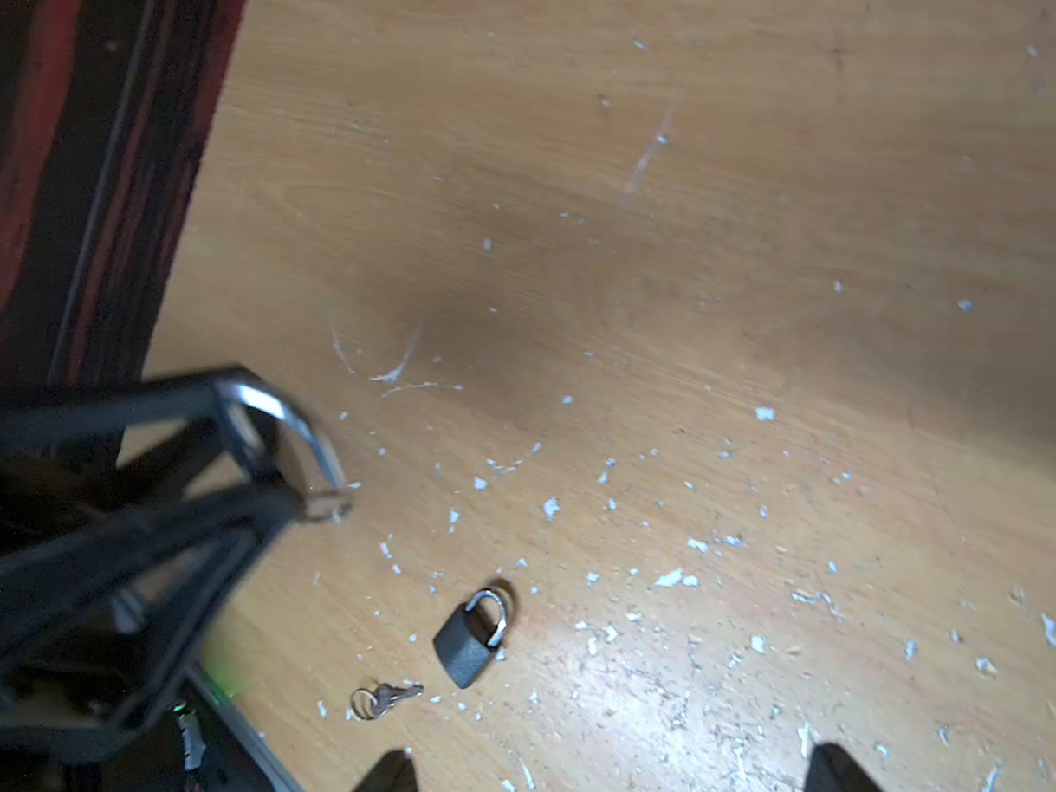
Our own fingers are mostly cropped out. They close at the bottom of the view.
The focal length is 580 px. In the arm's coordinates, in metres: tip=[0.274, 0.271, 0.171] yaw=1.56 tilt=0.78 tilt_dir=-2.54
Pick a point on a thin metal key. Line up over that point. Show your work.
Thin metal key: pixel (371, 704)
Spot straight below the gripper: (800, 632)
Offset right in the picture ≈ -0.250 m
Offset up in the picture ≈ -0.057 m
Picture right, in the arm's axes = (cos(yaw), sin(yaw)) = (cos(1.56), sin(1.56)) = (0.011, 1.000)
Picture up, in the arm's axes = (-sin(yaw), cos(yaw)) = (-1.000, 0.011)
Move = offset right · picture right + offset up · picture up = -0.250 · (0.011, 1.000) + (-0.057) · (-1.000, 0.011) = (0.054, -0.251) m
Goal = tip + move = (0.274, 0.271) + (0.054, -0.251) = (0.328, 0.020) m
Distance to move = √(0.054² + (-0.251)²) = 0.257 m
Lined up to begin with (within 0.02 m)? 0.257 ≥ 0.02, so no
